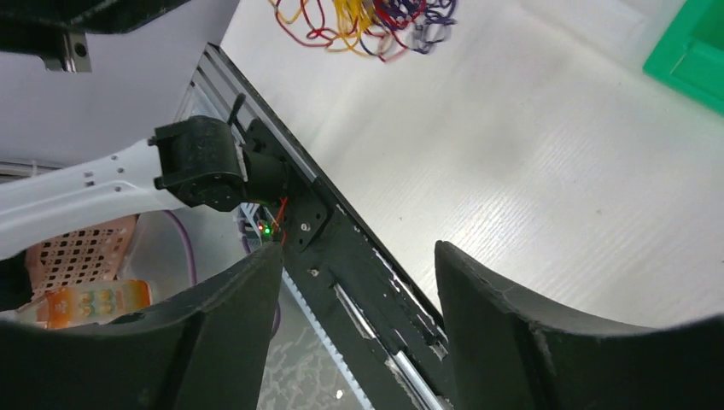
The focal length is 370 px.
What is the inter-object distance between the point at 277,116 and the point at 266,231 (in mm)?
157

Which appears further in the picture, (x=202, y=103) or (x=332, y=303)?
(x=202, y=103)

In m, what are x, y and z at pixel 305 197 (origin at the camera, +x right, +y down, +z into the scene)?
(-0.065, -0.010, 0.434)

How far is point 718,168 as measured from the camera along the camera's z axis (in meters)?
0.225

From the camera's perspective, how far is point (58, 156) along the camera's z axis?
23.43 inches

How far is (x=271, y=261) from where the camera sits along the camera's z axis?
129 millimetres

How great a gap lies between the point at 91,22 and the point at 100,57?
1.624 feet

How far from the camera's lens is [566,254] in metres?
0.274

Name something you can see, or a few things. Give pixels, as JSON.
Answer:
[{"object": "cables", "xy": [367, 21]}]

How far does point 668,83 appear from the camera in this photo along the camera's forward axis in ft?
0.724

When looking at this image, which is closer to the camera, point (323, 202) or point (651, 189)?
point (651, 189)

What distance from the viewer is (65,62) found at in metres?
0.169

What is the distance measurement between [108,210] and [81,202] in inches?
0.88

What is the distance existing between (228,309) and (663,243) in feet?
0.903

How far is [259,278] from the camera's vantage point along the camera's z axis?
0.378 feet

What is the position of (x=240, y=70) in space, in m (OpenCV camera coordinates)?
(-0.181, -0.206, 0.556)

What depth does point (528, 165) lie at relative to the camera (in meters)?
0.293

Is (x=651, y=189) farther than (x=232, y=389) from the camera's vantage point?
Yes
